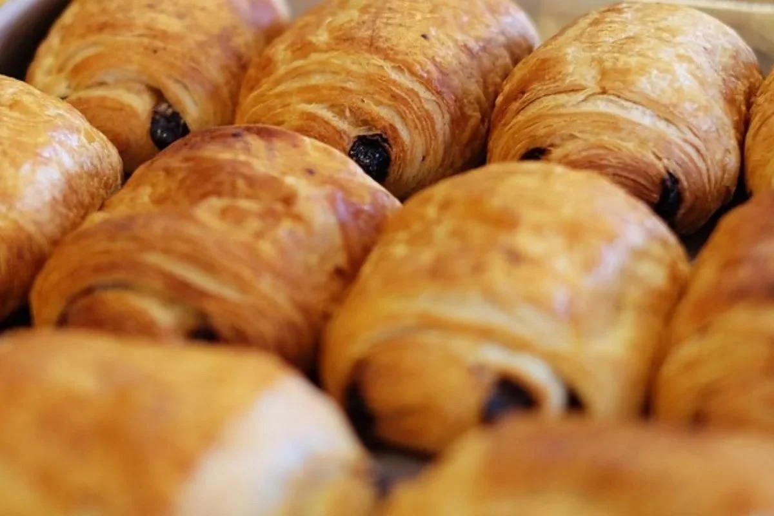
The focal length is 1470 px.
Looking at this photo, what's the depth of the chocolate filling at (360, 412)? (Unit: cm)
Around 34.9 centimeters

